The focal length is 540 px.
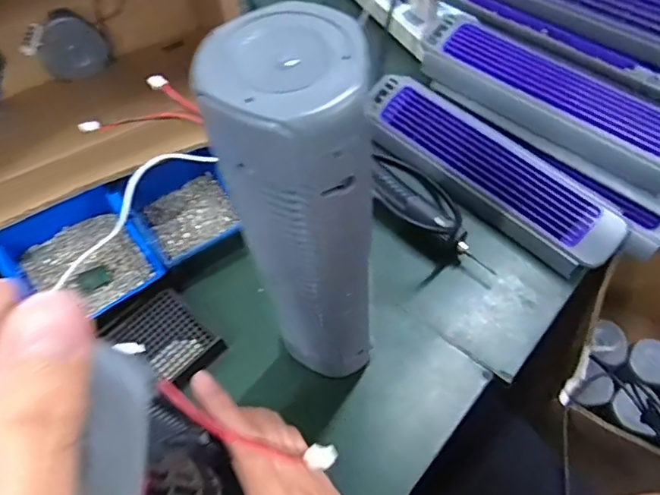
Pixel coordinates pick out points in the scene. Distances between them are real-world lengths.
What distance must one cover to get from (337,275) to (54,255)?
34.5 centimetres

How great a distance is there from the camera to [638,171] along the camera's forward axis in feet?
1.685

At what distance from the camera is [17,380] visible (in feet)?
0.427

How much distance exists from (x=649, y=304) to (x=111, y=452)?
143.9cm

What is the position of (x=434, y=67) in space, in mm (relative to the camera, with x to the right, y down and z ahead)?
(117, -202, 608)

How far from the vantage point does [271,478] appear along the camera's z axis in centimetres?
31.5

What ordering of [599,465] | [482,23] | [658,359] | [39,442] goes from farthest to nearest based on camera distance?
[658,359] → [599,465] → [482,23] → [39,442]

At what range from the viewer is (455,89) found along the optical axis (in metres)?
0.604

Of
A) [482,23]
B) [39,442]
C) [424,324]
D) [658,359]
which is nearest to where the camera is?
[39,442]

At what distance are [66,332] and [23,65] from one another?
66.7cm

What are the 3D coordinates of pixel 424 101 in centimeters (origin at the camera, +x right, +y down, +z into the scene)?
(10.4, -16.1, 59.9)

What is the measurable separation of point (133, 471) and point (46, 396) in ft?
0.116

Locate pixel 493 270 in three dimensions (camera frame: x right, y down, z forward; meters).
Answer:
(0.163, 0.023, 0.539)

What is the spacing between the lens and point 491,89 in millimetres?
574

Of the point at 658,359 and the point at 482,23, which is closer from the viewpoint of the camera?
the point at 482,23

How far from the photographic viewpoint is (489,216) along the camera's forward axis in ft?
1.816

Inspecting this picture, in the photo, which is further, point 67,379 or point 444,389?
point 444,389

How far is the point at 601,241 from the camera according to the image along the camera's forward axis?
1.665 feet

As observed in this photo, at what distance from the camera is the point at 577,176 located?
0.544 m

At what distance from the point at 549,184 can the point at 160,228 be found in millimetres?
401

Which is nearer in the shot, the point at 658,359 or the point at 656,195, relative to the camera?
the point at 656,195

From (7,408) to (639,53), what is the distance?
0.614 metres

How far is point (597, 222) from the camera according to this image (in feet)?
1.672
